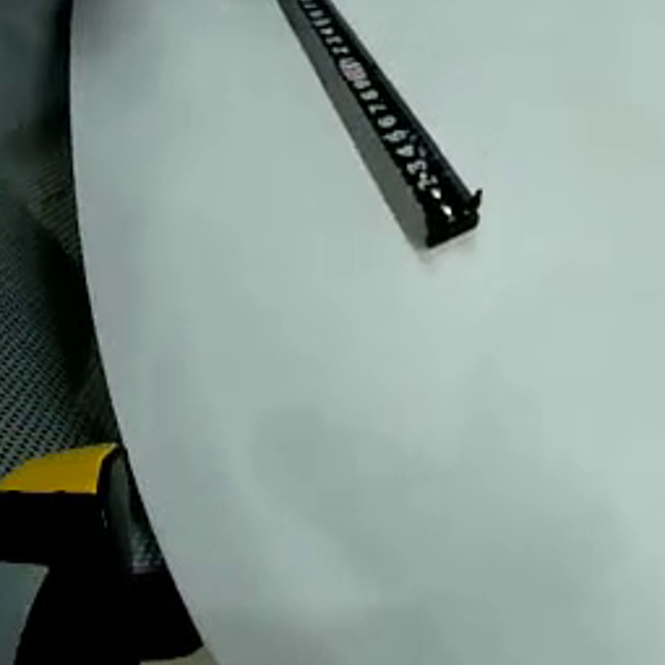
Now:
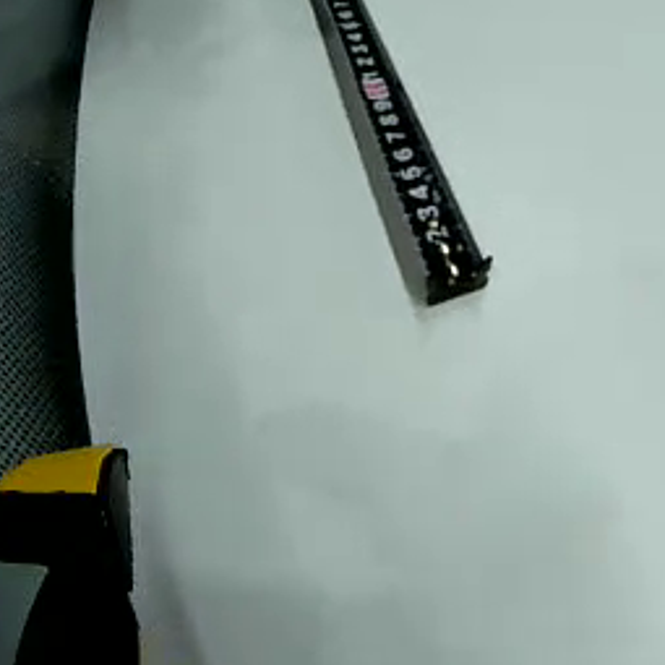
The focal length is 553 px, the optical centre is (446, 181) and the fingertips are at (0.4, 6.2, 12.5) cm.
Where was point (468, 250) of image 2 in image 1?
[458, 192]
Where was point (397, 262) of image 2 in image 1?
[392, 212]
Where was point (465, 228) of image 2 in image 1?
[452, 174]
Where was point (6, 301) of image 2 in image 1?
[16, 297]
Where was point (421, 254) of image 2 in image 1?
[416, 201]
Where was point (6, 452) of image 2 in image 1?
[23, 436]
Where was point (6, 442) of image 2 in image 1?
[22, 426]
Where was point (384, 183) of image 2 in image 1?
[373, 147]
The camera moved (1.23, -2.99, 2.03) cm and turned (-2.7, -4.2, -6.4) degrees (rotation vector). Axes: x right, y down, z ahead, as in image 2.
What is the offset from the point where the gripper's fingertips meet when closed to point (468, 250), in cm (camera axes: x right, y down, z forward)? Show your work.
In image 1: (458, 192)
Lens distortion: small
Corrected for the turn = (458, 192) rotated by (2.7, 4.2, 6.4) degrees = (499, 170)
Parallax in y = 170 − 250 = -80 px
Pixels from centre = 170 − 181 = -11 px
Depth = (focal length × move down − pixels from centre × move ahead) ÷ parallax = (553 × (-2.99) − (-11) × 2.03) ÷ (-80) = (-1653.47 − (-22.33)) ÷ (-80) = -1631.14 ÷ (-80) = 20.4 cm
Right of the camera = (x − centre x) × depth ÷ focal length = (468 − 446) × 20.4 ÷ 553 = 0.8 cm
Down from the camera = (y − centre y) × depth ÷ focal length = (250 − 181) × 20.4 ÷ 553 = 2.5 cm
From the fingertips = (right, down, depth) − fingertips = (0.8, 2.5, 20.4) − (0.4, 6.2, 12.5) = (0.4, -3.7, 7.9) cm
Between the fingers? no
